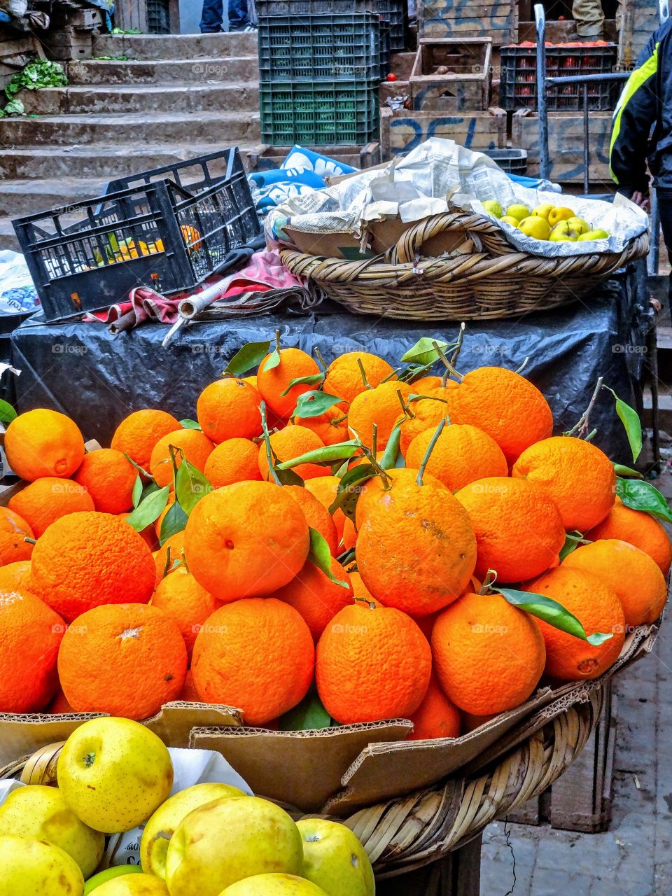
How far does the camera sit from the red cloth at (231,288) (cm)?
235.0 centimeters
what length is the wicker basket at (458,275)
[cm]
58.5 centimeters
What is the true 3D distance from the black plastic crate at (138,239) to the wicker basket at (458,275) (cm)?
64.2 centimeters
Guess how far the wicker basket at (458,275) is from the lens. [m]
2.034 meters
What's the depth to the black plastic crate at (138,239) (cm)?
232.4 centimeters
